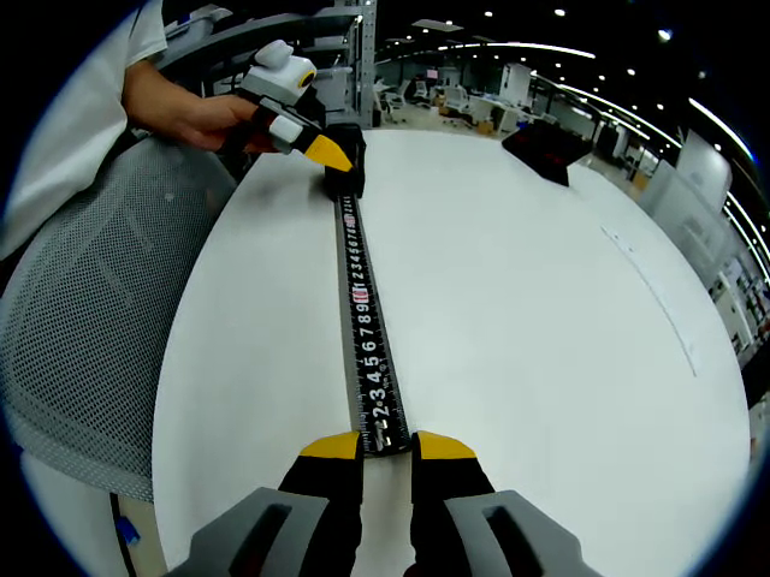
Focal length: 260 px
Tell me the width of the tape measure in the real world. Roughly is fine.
3 cm
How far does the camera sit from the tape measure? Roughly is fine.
14 cm
